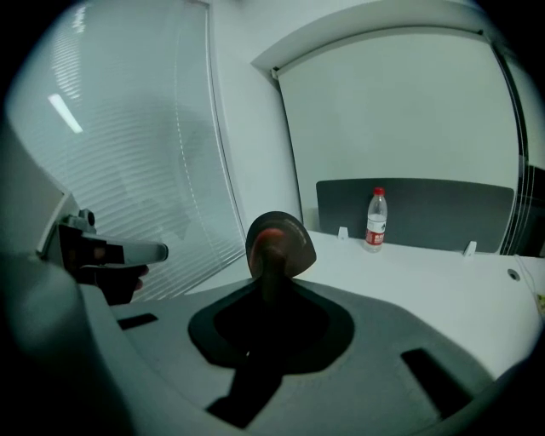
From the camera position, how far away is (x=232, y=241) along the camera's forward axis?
0.563m

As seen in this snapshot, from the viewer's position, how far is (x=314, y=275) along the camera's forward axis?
36.9 cm

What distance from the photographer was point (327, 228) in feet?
1.795

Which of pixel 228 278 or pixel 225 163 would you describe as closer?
pixel 228 278

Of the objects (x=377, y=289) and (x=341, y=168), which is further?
(x=341, y=168)

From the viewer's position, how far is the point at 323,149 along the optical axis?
1.943 ft

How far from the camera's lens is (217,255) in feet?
1.681

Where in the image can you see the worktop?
(426, 282)

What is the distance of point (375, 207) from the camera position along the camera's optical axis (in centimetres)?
34.4

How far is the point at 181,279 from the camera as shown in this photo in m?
0.398

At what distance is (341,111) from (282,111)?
392 millimetres

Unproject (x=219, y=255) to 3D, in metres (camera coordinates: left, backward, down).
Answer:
(0.235, -0.519, 0.180)

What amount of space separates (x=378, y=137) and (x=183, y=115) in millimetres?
786

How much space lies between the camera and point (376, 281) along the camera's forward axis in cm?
27.5

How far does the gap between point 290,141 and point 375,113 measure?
0.521 m

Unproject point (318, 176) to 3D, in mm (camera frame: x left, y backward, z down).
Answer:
(-249, -664, -203)

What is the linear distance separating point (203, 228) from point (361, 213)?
60.6 centimetres

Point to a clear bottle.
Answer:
(375, 219)

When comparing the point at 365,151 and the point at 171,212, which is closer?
the point at 171,212
